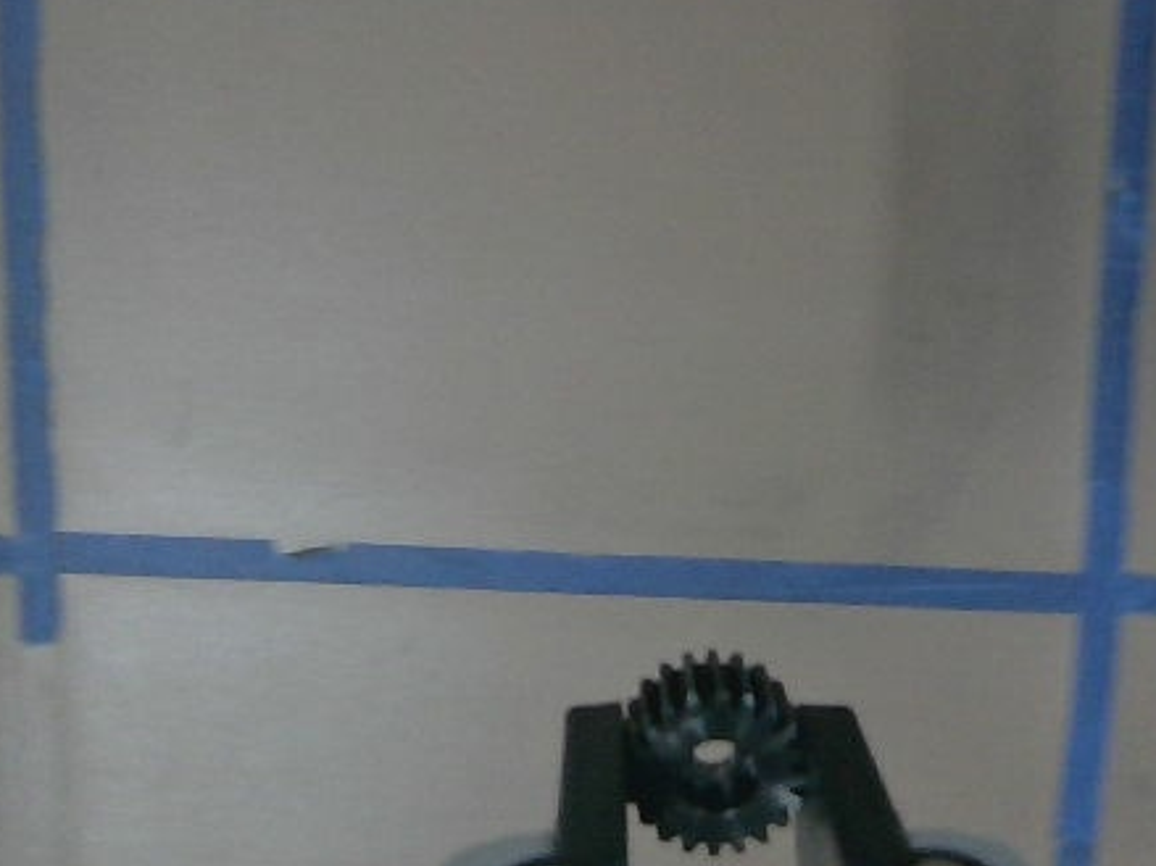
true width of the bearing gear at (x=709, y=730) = 0.8 in.
